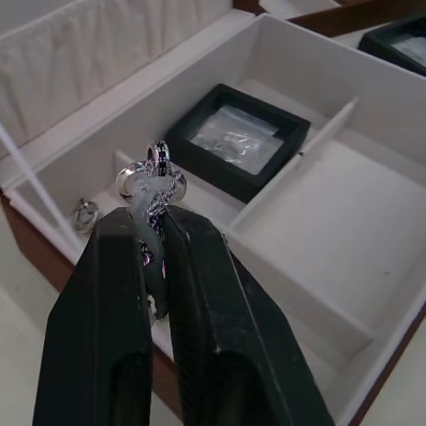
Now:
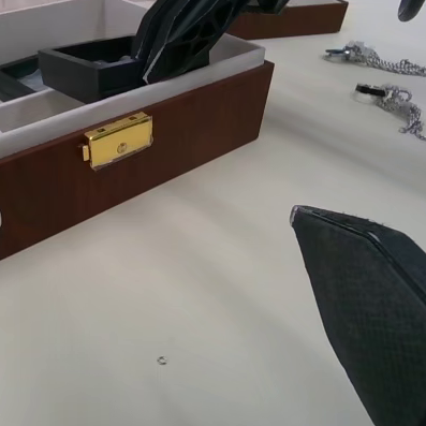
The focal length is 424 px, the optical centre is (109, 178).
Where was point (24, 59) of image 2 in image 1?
[194, 112]
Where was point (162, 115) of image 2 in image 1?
out of view
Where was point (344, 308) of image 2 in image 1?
on the gripper
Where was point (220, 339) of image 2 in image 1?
out of view
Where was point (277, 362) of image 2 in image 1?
out of view
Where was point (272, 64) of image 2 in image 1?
out of view
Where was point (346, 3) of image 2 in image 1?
out of view
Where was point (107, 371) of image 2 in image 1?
out of view
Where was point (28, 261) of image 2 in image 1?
hidden
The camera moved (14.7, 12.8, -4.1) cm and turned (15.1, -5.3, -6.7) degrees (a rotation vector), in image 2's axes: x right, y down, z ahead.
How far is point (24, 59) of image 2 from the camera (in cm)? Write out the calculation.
Match in image 1: (194, 112)
Lens distortion: small
With the camera's turn undone = (194, 112) rotated by (-15.1, 5.3, 6.7) degrees = (236, 237)
Parallax in x = 236 − 24 = 212 px
Pixels from centre = 236 − 109 = 127 px
Depth = (focal length × move right − pixels from centre × move ahead) / parallax = (424 × 14.7 − 127 × (-4.1)) / 212 = (6232.8 − (-520.7)) / 212 = 6753.5 / 212 = 31.9 cm
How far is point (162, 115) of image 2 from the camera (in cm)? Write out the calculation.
Match in image 1: out of view, so can't triangulate
Depth by eye ≈ 20.6 cm
